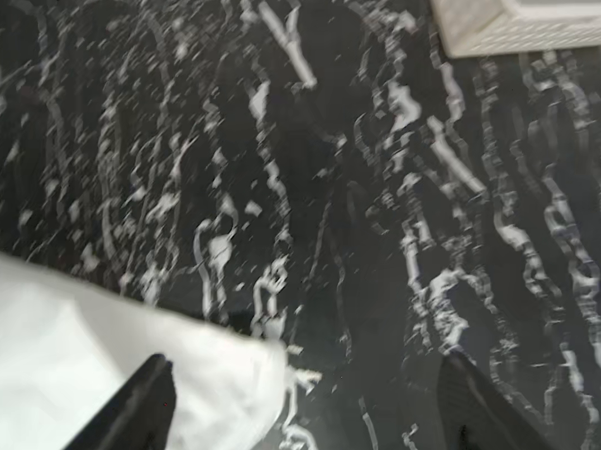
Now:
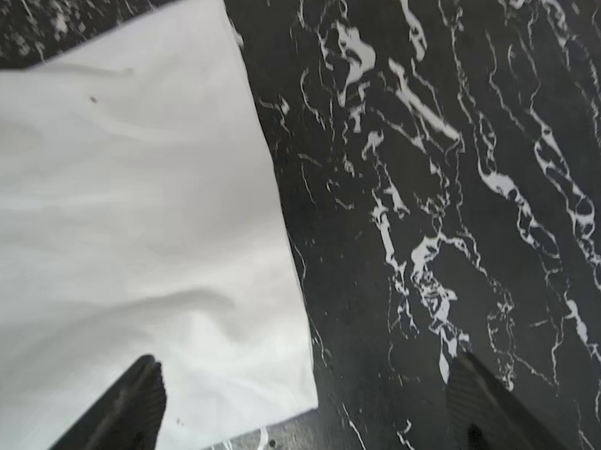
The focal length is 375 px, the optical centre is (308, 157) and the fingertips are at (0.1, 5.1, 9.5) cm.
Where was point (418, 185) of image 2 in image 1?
[443, 225]
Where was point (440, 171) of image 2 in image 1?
[463, 216]
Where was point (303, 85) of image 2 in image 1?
[357, 126]
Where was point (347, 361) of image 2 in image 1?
[368, 362]
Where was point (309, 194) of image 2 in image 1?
[351, 215]
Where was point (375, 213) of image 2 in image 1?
[403, 242]
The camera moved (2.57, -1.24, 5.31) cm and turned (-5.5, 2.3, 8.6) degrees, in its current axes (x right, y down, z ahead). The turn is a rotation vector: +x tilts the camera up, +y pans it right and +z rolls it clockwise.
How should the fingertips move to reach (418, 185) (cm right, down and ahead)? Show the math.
In image 1: (443, 225)
Lens distortion: small, but non-square pixels can throw off triangulation
Depth by eye ≈ 26.3 cm
Right of the camera = (x − centre x) × depth / focal length = (418 − 308) × 26.3 / 375 = 7.7 cm
Down from the camera = (y − centre y) × depth / focal length = (185 − 157) × 26.3 / 375 = 2.0 cm
Offset = (right, down, depth) − fingertips = (7.7, 2.0, 26.3) − (0.1, 5.1, 9.5) = (7.6, -3.1, 16.8) cm
If I closed now, would that point be between the fingertips? no
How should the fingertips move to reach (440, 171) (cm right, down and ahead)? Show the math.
In image 1: (463, 216)
Lens distortion: small, but non-square pixels can throw off triangulation
Depth by eye ≈ 27.0 cm
Right of the camera = (x − centre x) × depth / focal length = (440 − 308) × 27.0 / 375 = 9.5 cm
Down from the camera = (y − centre y) × depth / focal length = (171 − 157) × 27.0 / 375 = 1.0 cm
Offset = (right, down, depth) − fingertips = (9.5, 1.0, 27.0) − (0.1, 5.1, 9.5) = (9.4, -4.1, 17.5) cm
If I closed now, would that point be between the fingertips? no
